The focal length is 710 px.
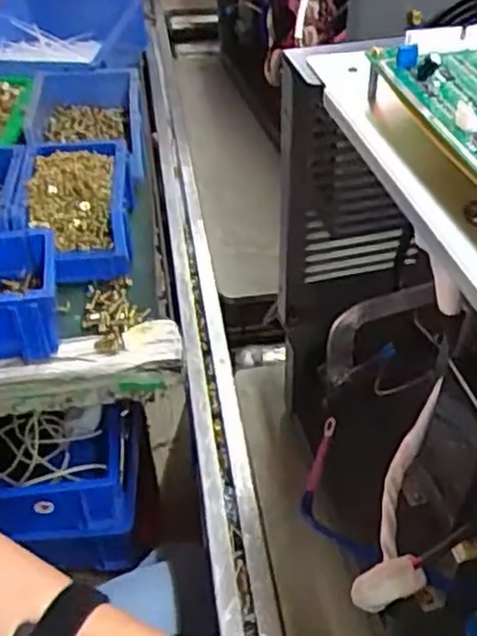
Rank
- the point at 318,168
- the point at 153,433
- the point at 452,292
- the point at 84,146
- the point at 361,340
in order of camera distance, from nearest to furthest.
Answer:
1. the point at 452,292
2. the point at 318,168
3. the point at 361,340
4. the point at 153,433
5. the point at 84,146

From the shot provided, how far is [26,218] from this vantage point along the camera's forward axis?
0.664m

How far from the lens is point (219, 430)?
59.2 centimetres

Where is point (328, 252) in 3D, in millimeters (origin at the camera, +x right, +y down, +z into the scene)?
(69, -50, 540)

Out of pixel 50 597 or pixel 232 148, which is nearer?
pixel 50 597

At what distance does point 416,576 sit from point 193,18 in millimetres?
1153

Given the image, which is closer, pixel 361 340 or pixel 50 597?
pixel 50 597

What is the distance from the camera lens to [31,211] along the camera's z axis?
675 millimetres

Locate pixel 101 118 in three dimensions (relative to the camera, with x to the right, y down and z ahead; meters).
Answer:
(-0.162, -0.236, 0.866)

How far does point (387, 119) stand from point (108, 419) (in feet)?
1.779

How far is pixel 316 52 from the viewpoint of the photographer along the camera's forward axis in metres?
0.420

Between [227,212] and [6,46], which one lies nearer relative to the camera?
[227,212]

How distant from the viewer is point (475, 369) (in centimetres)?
36.0

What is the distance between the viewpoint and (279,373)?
2.121 feet

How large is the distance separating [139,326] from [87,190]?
14.8 centimetres

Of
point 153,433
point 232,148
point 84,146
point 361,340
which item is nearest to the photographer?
point 361,340

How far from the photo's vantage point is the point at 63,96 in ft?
2.882

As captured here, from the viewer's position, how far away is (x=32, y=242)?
2.083ft

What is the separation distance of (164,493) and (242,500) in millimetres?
250

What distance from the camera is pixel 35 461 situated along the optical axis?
81.9 centimetres

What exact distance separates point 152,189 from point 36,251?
21.2cm

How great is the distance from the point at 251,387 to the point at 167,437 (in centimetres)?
9.7

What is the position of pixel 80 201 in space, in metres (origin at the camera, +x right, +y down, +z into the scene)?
(-0.148, -0.109, 0.682)
